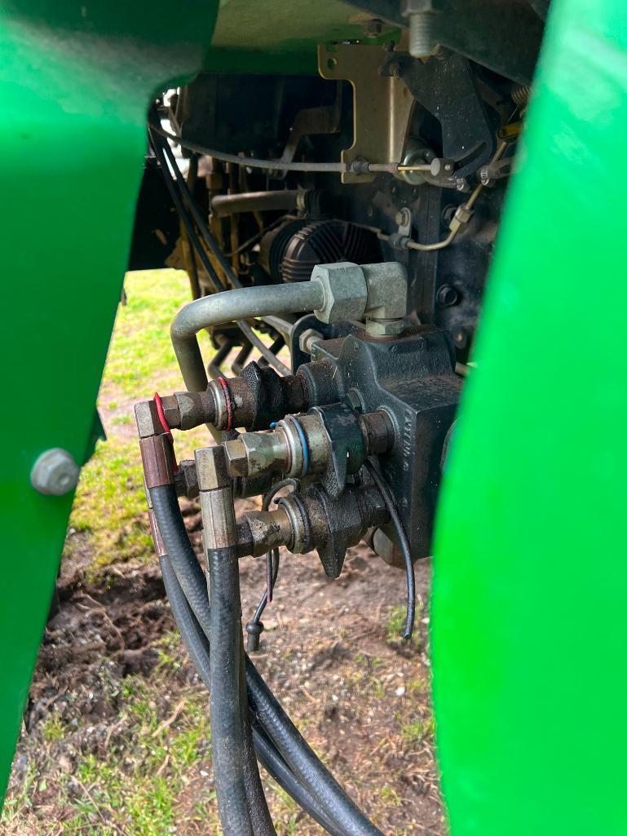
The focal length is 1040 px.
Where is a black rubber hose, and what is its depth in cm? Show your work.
Position in the image: (180, 552)
Opposite edges: (159, 487), (209, 635)
Apparent size = sqrt((209 - 159)**2 + (635 - 487)**2) = 156 px
Actual size ~ 12.2 cm
Depth = focal length * actual size / apparent size = 1040 * 12.2 / 156 = 81.3 cm
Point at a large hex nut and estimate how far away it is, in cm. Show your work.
Position in the image: (341, 292)
Opposite edges: (337, 262), (345, 321)
Apparent size = sqrt((345 - 337)**2 + (321 - 262)**2) = 60 px
Actual size ~ 4.8 cm
Depth = focal length * actual size / apparent size = 1040 * 4.8 / 60 = 83.2 cm
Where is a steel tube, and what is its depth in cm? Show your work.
Position in the image: (231, 312)
Opposite edges: (174, 347), (317, 280)
Apparent size = sqrt((317 - 174)**2 + (347 - 280)**2) = 158 px
Actual size ~ 12.6 cm
Depth = focal length * actual size / apparent size = 1040 * 12.6 / 158 = 82.9 cm
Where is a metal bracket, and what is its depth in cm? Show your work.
Position in the image: (369, 103)
Opposite edges: (351, 43), (386, 161)
Apparent size = sqrt((386 - 351)**2 + (161 - 43)**2) = 123 px
Actual size ~ 11.7 cm
Depth = focal length * actual size / apparent size = 1040 * 11.7 / 123 = 98.9 cm
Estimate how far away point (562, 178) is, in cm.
52.3
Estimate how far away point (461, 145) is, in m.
0.904
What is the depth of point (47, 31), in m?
0.684
